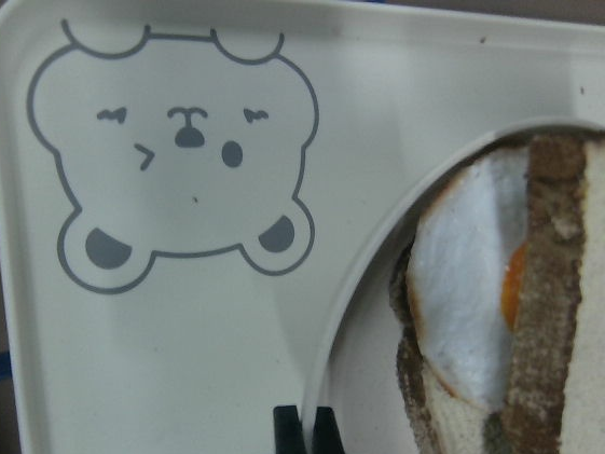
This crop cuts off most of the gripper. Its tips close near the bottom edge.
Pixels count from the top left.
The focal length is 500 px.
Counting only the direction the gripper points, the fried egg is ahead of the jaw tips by 1.3 centimeters.
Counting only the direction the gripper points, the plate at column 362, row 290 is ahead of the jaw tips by 2.8 centimeters.
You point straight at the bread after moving 7.8 centimeters to the right and 3.8 centimeters up.
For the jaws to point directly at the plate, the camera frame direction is up.
